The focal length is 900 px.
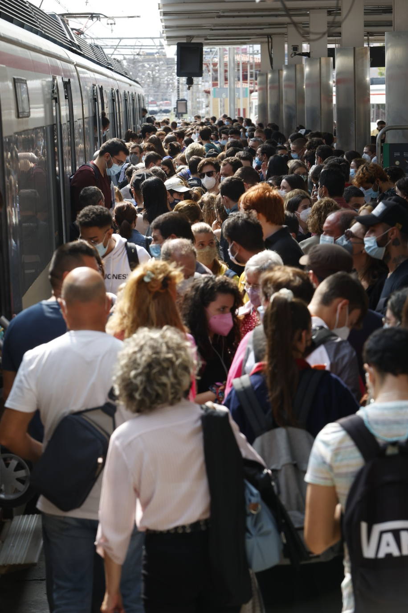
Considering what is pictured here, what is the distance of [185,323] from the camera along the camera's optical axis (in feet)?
14.4

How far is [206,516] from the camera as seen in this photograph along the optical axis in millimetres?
2918

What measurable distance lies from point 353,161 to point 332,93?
14.0 metres

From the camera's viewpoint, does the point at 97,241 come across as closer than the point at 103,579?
No

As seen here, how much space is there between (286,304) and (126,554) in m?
1.09

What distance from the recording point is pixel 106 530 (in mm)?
2887

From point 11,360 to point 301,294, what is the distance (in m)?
1.31

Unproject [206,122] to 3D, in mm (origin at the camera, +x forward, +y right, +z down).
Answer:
(26969, 86, -5475)

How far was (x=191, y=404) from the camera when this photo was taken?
2.96 meters

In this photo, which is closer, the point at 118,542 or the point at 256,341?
the point at 118,542

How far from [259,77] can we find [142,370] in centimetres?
3652

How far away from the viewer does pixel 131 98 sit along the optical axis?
2420 centimetres

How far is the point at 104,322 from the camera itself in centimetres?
347

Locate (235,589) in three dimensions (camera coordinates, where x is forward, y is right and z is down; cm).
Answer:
(293, 10, 92)

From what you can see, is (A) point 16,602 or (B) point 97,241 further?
(B) point 97,241

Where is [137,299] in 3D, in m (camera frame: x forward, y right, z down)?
(3.66, -0.27, -0.03)

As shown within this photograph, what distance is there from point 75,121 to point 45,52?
2142 millimetres

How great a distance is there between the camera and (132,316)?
365 centimetres

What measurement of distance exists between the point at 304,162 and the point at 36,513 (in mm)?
7476

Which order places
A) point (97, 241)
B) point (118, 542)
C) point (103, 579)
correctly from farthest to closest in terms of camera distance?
1. point (97, 241)
2. point (103, 579)
3. point (118, 542)

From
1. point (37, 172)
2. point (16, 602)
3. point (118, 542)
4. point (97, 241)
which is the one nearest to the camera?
point (118, 542)

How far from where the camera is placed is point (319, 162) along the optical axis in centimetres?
1116

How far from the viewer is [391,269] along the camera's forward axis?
5.36 metres
